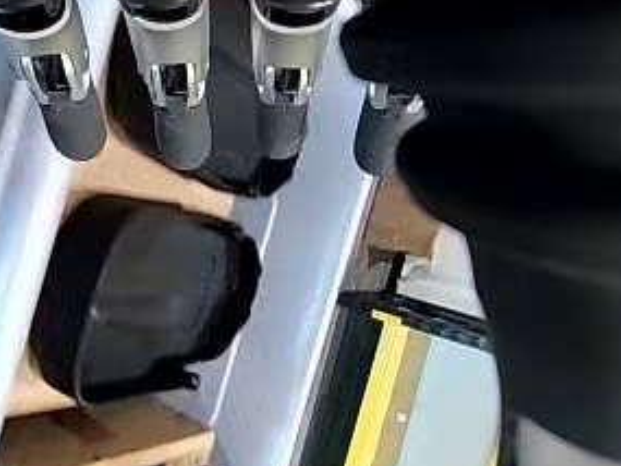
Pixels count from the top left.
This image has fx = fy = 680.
From where this photo was taken, how far away is the spot at pixel (260, 177)?
Options: 0.513 m | 0.276 m
0.513 m

Work out how far the spot at pixel (140, 369) is from the camera's viewpoint.
Options: 0.137 m | 0.076 m | 0.246 m | 0.442 m
0.442 m

Guess how far the spot at pixel (367, 33) is from the lens.
Options: 0.043 m | 0.025 m | 0.072 m | 0.122 m
0.072 m

what's the real distance the spot at pixel (260, 177) to the spot at pixel (419, 327)
Options: 1.569 m | 0.870 m
0.870 m

What's the length of the vector from the spot at pixel (489, 238) to the spot at pixel (70, 86)?
Options: 0.209 m | 0.396 m | 0.110 m | 0.752 m
0.110 m

What distance is the spot at pixel (489, 238) from the camera at?
Options: 0.064 m | 0.038 m
0.064 m

Which is the far one, the spot at pixel (419, 327) or the spot at pixel (70, 86)?
Options: the spot at pixel (419, 327) | the spot at pixel (70, 86)
the spot at pixel (419, 327)

Length of the straight line joining the spot at pixel (218, 249) and the spot at pixel (367, 33)?
Options: 0.428 m | 0.228 m
0.428 m

